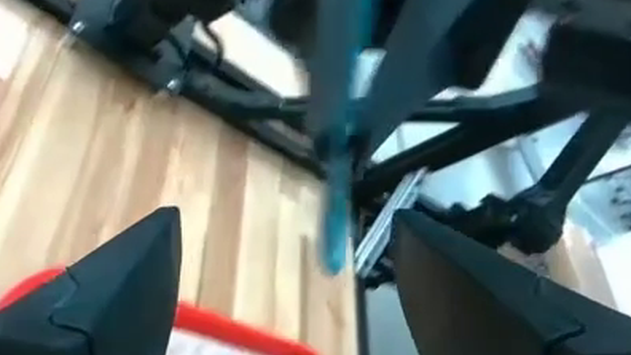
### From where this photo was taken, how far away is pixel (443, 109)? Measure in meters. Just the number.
0.581

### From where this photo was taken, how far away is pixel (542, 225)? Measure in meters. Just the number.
0.788

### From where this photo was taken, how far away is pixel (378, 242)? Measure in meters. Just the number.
0.679

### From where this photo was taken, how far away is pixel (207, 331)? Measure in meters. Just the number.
0.440

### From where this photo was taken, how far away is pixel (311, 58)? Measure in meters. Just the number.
0.119

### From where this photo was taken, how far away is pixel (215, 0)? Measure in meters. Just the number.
0.183

